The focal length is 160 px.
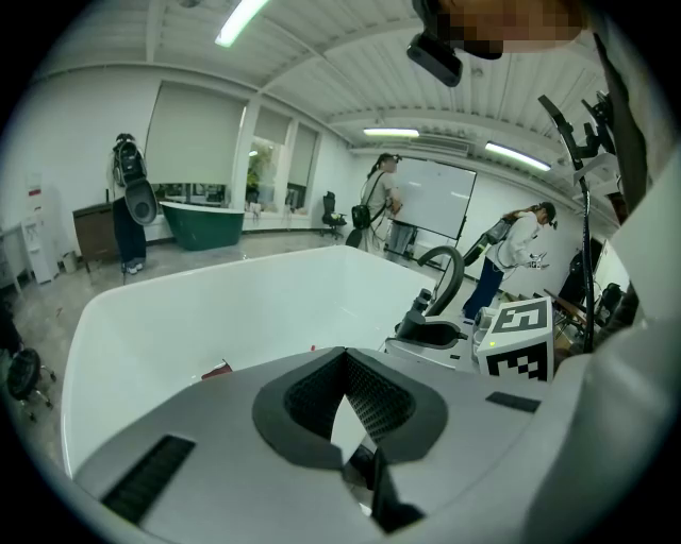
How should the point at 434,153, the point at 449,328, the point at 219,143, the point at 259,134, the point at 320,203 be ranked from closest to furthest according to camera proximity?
the point at 449,328
the point at 219,143
the point at 259,134
the point at 434,153
the point at 320,203

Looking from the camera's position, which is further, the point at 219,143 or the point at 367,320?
the point at 219,143

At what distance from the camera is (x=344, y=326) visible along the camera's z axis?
3.633ft

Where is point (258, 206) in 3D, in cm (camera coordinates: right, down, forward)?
(-165.8, -120.3, 280.1)

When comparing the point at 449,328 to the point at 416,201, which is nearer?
the point at 449,328

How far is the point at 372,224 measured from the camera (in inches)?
67.73

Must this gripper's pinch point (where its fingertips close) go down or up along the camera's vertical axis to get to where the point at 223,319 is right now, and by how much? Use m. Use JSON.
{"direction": "down", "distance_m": 0.163}

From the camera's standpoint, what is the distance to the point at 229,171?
219.8 cm

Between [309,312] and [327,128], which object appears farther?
[327,128]

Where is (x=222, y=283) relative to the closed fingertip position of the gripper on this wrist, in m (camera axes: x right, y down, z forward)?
(-0.482, 0.004, 0.436)

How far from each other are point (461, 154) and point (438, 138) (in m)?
0.56

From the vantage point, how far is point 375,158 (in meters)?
3.87

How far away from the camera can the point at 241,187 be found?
240.8 cm

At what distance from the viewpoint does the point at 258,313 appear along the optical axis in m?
0.71

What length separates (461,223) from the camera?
1.67 metres

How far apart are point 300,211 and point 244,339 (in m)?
3.56

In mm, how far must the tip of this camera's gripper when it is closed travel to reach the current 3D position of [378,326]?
1071

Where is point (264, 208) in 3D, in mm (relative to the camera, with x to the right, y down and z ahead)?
(-1647, -1248, 3049)

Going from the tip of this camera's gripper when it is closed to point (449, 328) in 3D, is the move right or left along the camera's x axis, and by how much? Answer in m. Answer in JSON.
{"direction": "right", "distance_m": 0.134}

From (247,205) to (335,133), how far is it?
2.85 meters

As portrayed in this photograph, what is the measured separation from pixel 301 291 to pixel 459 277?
2.590ft

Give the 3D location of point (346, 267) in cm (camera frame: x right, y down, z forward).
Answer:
(2.0, -1.0, 119.4)

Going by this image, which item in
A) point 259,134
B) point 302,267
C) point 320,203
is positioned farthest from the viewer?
point 320,203

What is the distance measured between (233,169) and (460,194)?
348.5 cm

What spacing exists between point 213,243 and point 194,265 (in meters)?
0.55

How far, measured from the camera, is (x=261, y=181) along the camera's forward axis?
108.43 inches

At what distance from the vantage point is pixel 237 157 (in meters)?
2.12
